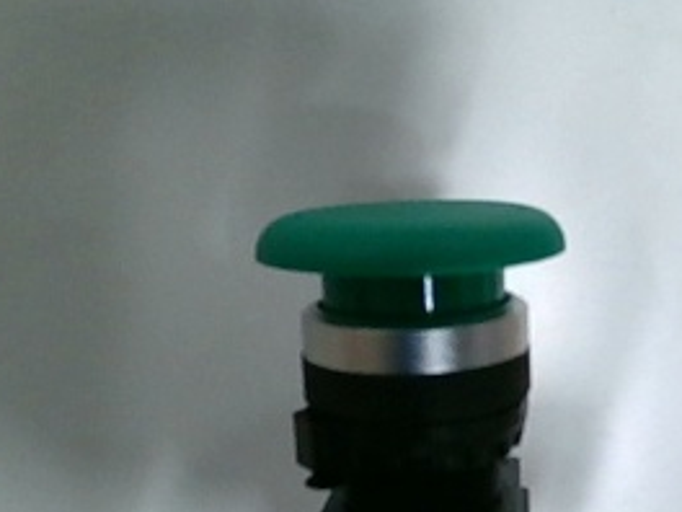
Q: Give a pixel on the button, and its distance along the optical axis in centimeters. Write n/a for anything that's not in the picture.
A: column 414, row 453, 12.0 centimetres
